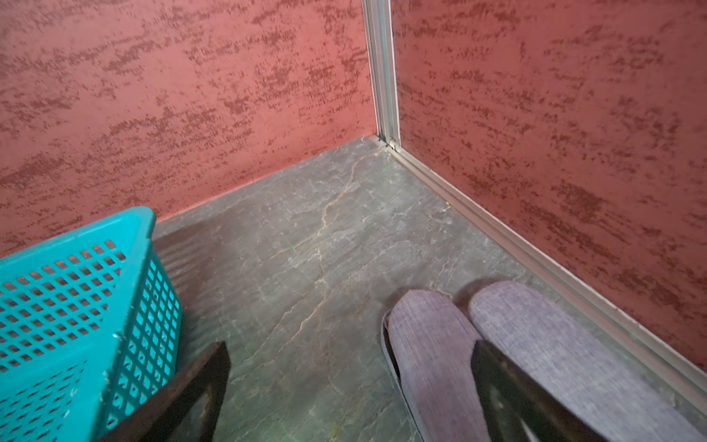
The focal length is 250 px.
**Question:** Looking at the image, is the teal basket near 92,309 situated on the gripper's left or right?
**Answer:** Left.

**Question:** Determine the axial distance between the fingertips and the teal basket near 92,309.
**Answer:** Roughly 12.0 centimeters.

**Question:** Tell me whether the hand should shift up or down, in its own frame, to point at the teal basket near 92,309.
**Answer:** Down.

